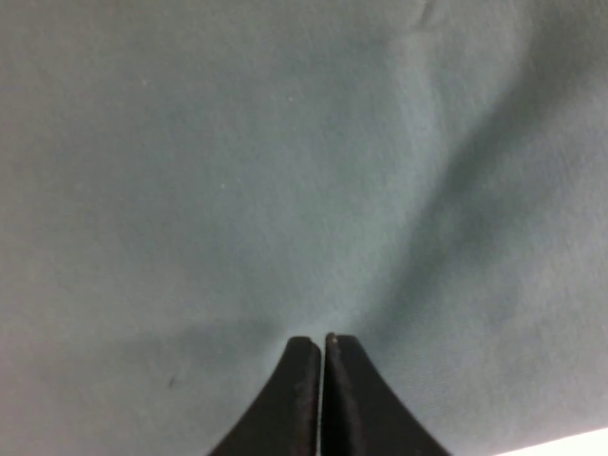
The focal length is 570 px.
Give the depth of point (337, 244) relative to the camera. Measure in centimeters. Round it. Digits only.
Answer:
15
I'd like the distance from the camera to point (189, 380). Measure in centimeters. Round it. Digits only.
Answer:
16
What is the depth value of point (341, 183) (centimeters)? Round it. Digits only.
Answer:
14
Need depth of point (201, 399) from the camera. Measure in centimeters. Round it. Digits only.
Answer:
16
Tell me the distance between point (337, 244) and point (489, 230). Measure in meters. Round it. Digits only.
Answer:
0.04
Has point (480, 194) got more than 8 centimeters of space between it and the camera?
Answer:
yes
